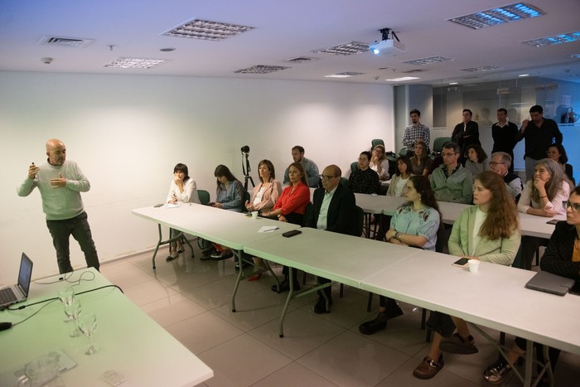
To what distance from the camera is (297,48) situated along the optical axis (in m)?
4.39

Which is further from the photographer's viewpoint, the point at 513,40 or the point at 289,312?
the point at 513,40

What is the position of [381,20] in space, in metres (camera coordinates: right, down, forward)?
(0.79, -1.50, 3.30)

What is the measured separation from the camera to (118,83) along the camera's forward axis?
5.43 meters

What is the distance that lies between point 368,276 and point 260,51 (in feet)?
10.2

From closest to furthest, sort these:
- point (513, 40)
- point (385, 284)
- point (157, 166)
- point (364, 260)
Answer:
1. point (385, 284)
2. point (364, 260)
3. point (513, 40)
4. point (157, 166)

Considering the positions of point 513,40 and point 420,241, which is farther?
point 513,40

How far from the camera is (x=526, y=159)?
6652 millimetres

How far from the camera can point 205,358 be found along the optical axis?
2.99 m

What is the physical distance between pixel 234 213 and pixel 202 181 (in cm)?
214

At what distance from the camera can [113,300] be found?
7.73ft

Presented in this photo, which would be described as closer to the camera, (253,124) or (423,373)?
(423,373)

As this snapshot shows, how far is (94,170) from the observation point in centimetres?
529

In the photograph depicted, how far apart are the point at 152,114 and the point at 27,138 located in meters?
1.63

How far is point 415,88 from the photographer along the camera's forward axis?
416 inches

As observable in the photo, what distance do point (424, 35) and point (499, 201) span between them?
231cm

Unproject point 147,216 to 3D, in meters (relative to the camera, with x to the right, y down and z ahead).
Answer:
(-1.76, 0.29, 4.69)

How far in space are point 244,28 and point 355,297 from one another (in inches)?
109

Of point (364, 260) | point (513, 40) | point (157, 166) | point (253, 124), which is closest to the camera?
point (364, 260)

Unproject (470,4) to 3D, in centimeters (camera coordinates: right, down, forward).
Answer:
(141, -148, 298)

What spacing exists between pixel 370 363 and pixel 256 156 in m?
4.93

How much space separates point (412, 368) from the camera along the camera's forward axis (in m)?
2.67

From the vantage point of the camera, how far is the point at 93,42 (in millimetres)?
3428
